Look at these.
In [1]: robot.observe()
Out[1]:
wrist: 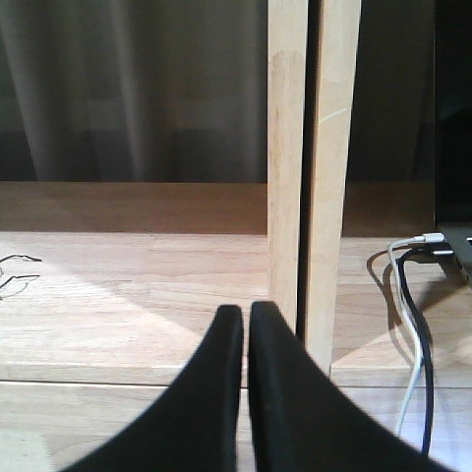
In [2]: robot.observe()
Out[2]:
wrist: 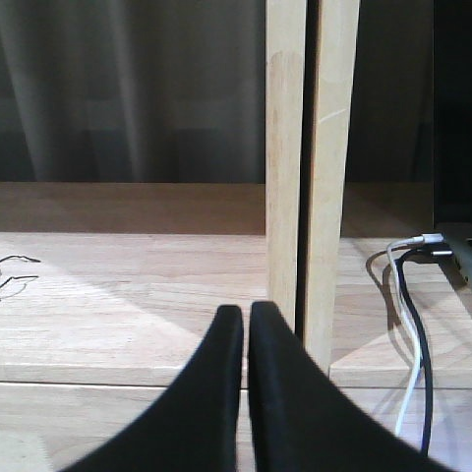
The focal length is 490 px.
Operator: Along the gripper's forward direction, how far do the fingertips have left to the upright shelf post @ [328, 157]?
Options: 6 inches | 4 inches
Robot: 6 inches
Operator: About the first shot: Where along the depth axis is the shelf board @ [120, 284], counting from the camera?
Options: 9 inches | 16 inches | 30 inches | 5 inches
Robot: 16 inches
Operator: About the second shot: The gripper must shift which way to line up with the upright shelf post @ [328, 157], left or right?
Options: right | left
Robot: right
